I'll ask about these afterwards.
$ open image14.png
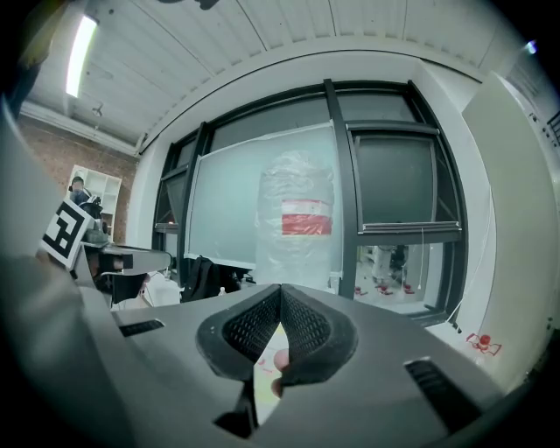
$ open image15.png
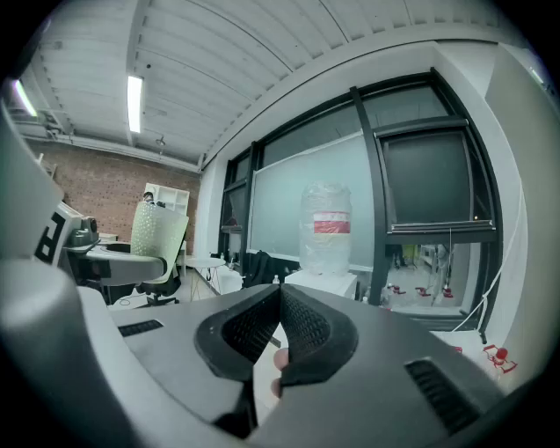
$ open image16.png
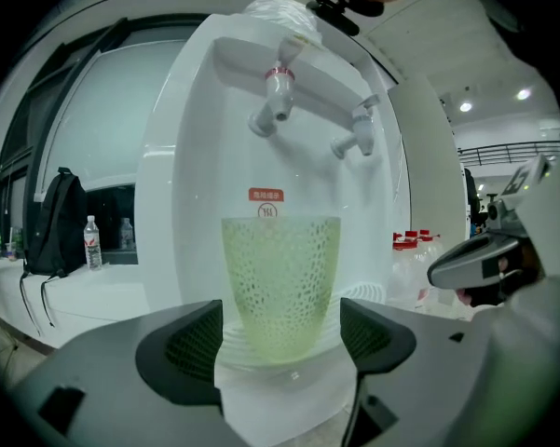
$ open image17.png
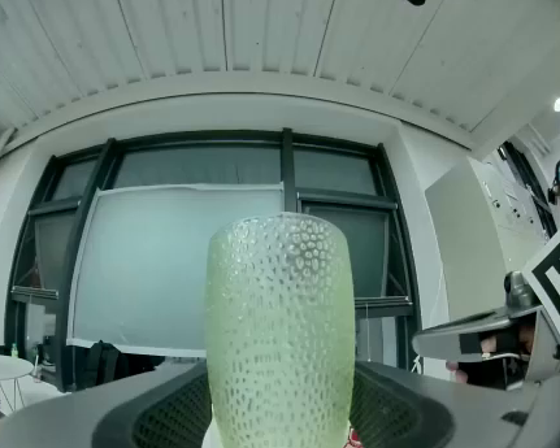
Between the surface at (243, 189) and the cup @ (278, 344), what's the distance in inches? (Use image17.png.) 59.7 in
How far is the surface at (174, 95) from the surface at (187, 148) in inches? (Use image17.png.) 19.2 in
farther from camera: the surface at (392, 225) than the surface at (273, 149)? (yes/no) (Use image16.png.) Yes
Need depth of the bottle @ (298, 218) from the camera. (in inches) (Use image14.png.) 13.7 in
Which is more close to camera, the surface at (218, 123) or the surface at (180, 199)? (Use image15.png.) The surface at (218, 123)
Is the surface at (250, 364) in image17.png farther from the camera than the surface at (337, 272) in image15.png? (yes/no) No
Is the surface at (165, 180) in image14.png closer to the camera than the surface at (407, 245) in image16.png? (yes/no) No
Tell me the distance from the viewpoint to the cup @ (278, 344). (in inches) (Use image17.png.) 2.3 in
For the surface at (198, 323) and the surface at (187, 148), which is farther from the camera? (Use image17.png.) The surface at (187, 148)
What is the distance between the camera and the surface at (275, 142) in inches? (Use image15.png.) 74.9 in
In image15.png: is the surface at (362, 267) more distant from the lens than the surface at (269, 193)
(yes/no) No
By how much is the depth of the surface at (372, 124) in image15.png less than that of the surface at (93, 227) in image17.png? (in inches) 12.3 in
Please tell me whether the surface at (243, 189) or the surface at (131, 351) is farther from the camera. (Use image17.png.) The surface at (243, 189)
